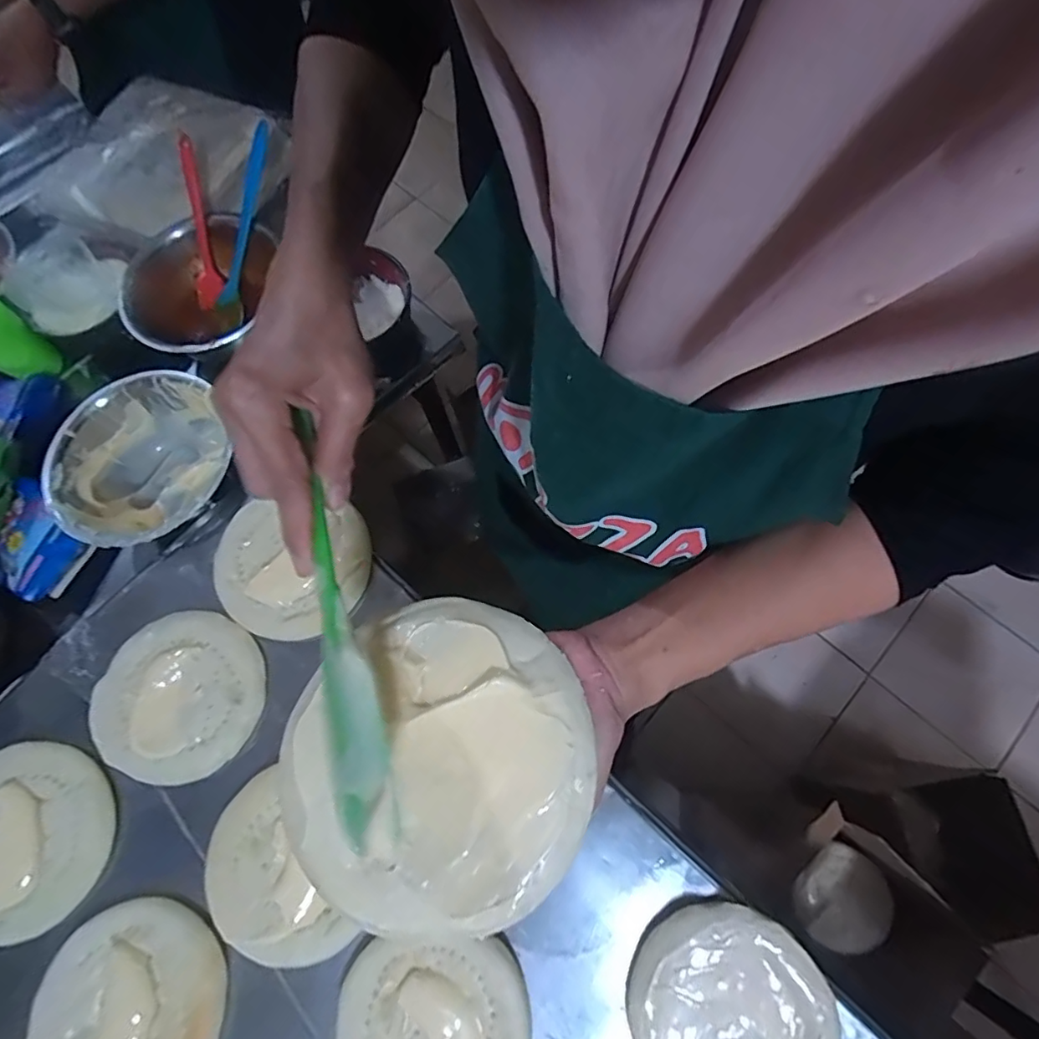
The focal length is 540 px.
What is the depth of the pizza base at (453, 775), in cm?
25.4
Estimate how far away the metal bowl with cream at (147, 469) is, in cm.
59.1
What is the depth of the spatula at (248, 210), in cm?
64.7
